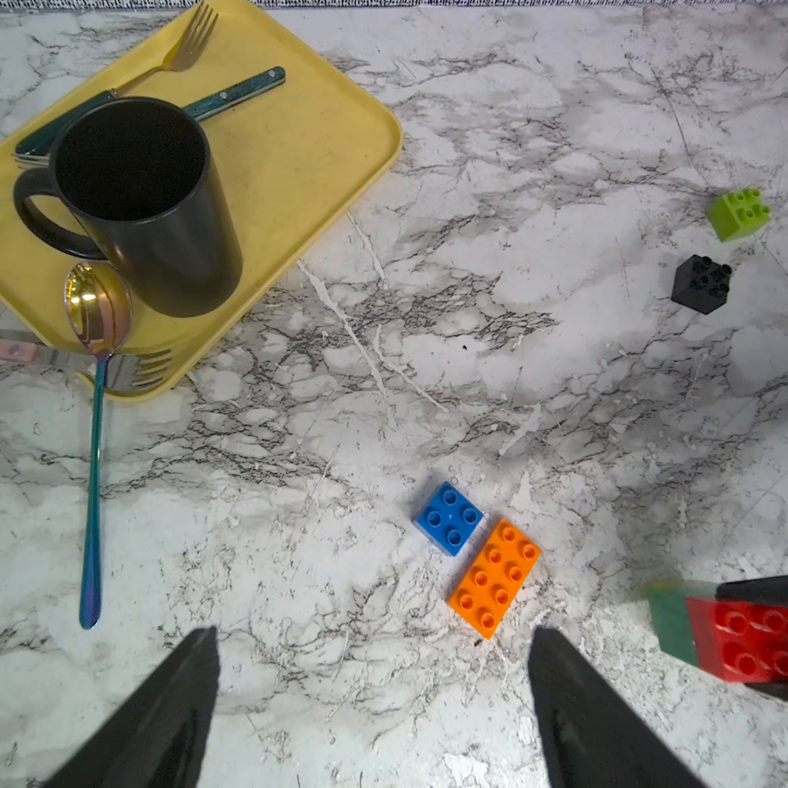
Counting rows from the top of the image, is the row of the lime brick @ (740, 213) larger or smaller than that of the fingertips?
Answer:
Smaller.
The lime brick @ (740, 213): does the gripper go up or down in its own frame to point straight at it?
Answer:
Up.
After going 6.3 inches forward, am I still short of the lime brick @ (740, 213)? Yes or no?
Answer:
Yes.
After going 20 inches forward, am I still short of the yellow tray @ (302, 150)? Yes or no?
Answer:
No.
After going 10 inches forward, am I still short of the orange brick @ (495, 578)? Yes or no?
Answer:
No.
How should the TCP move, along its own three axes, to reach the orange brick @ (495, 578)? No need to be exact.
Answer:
3 inches right / 5 inches down / 5 inches forward.
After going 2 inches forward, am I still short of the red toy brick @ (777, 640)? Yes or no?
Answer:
Yes.
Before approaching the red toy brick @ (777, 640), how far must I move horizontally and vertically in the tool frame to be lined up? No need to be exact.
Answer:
7 inches right / 4 inches down.
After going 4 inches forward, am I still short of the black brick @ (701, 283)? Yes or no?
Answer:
Yes.
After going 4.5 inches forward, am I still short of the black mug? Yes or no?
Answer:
Yes.
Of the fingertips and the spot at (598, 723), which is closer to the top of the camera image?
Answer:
The fingertips.
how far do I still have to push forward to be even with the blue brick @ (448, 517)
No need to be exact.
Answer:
6 inches.
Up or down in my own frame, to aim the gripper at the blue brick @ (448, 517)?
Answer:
Down.
